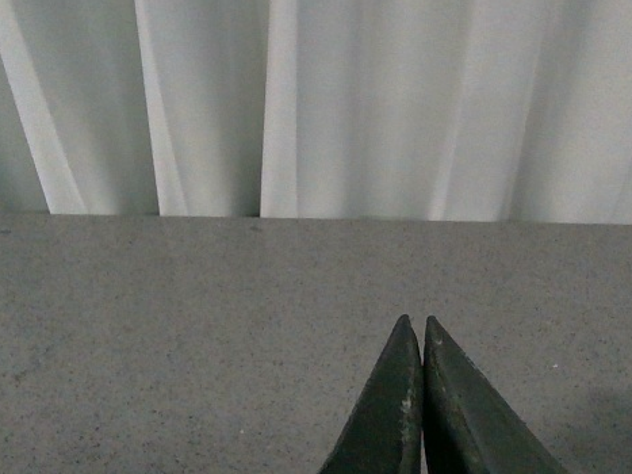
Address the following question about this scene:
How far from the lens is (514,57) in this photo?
53.6cm

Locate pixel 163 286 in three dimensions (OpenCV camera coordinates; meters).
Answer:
(-0.151, 0.049, 0.552)

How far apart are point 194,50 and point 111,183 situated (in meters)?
0.213

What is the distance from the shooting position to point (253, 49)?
1.923ft

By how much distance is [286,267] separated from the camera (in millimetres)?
576

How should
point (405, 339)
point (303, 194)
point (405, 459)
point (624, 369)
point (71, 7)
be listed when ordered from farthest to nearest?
point (303, 194) → point (71, 7) → point (624, 369) → point (405, 339) → point (405, 459)

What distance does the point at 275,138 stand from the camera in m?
0.596

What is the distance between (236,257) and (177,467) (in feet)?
0.830

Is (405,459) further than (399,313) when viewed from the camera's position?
No

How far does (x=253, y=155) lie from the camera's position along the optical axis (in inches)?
25.65

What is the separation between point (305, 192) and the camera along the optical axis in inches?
25.41

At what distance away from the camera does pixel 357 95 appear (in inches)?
22.97

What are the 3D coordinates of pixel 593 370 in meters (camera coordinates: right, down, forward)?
(0.234, 0.113, 0.439)

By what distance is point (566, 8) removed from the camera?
515 mm

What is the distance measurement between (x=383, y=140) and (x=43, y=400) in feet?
1.372

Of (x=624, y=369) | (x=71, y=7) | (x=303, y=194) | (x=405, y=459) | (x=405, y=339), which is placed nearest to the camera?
(x=405, y=459)

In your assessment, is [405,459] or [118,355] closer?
[405,459]

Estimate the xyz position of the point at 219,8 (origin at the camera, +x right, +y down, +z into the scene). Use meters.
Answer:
(-0.097, -0.231, 0.548)

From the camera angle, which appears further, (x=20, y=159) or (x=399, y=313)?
(x=20, y=159)

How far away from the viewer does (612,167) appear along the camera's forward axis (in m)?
0.587

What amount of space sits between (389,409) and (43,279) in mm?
568

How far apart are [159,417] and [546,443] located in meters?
0.285

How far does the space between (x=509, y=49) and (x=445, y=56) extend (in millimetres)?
65
